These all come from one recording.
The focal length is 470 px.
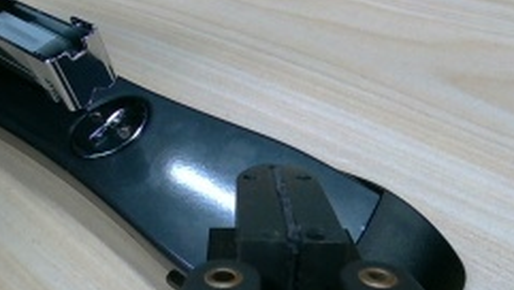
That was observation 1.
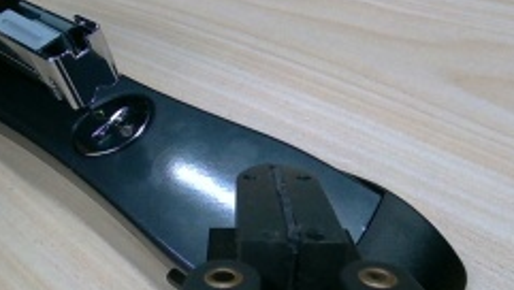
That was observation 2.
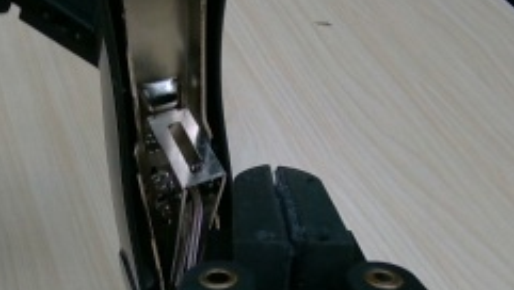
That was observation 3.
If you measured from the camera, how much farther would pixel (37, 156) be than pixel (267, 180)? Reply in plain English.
That's about 19.5 centimeters.
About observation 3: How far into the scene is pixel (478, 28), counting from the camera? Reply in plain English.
Around 46.8 centimeters.
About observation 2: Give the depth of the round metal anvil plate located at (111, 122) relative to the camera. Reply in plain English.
14.4 centimeters, roughly.
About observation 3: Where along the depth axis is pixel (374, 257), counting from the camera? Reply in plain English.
Somewhere near 29.7 centimeters.
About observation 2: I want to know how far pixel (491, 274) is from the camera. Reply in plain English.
Maybe 11.7 centimeters.
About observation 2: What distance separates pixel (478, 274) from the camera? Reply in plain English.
Pixel (478, 274) sits about 11.7 centimeters away.
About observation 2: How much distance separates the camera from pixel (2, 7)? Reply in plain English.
Pixel (2, 7) sits about 14.9 centimeters away.
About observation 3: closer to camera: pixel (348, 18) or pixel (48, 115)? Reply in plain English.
Pixel (48, 115) is in front.
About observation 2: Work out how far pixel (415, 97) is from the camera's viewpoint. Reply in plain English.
Close to 16.1 centimeters.
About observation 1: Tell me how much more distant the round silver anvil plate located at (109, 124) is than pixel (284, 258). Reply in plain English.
Roughly 6.9 centimeters farther from the camera.
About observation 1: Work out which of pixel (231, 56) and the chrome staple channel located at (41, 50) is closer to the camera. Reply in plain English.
It's the chrome staple channel located at (41, 50).
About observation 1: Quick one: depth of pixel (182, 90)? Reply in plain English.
The camera is 17.7 centimeters from pixel (182, 90).
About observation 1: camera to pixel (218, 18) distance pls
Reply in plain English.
20.7 centimeters from the camera.
